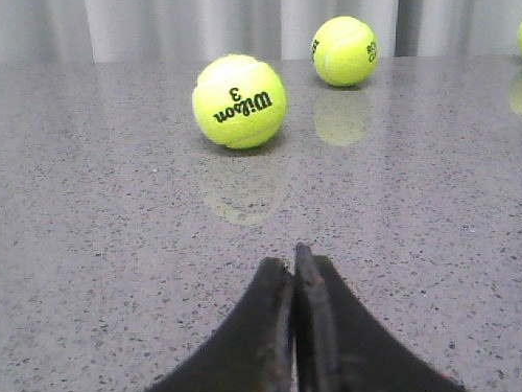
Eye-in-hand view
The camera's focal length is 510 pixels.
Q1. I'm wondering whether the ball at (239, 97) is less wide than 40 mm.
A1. nope

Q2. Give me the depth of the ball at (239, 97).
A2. approx. 346 mm

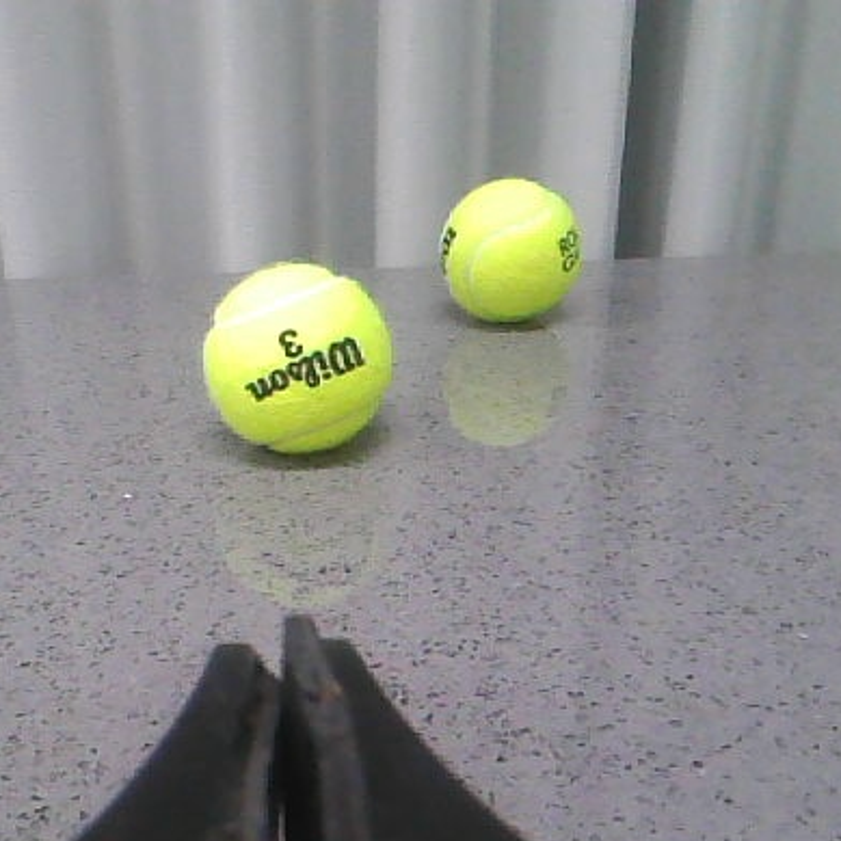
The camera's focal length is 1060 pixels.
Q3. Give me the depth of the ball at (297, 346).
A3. approx. 353 mm

